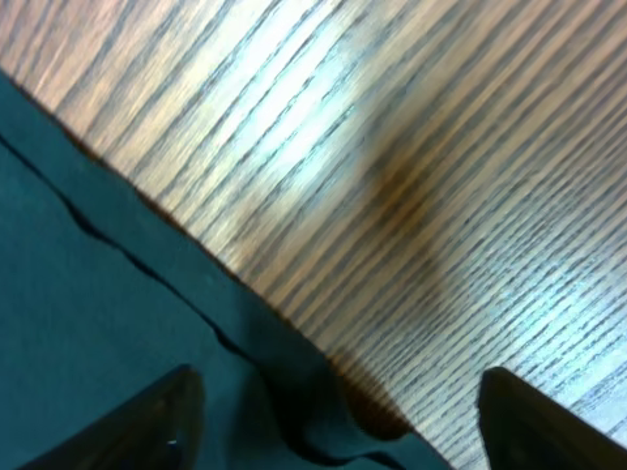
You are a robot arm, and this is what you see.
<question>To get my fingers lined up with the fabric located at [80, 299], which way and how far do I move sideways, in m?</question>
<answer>0.080 metres left</answer>
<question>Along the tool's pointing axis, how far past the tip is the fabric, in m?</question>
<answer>0.037 metres</answer>
